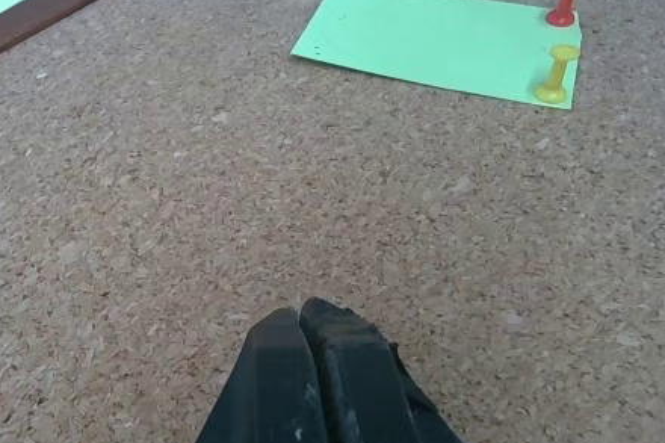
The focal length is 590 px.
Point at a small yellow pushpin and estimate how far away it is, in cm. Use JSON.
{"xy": [550, 91], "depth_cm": 14.9}
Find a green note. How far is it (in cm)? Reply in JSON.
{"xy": [433, 38], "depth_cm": 17.1}
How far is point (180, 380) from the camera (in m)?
0.104
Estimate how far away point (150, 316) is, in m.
0.113
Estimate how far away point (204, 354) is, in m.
0.107
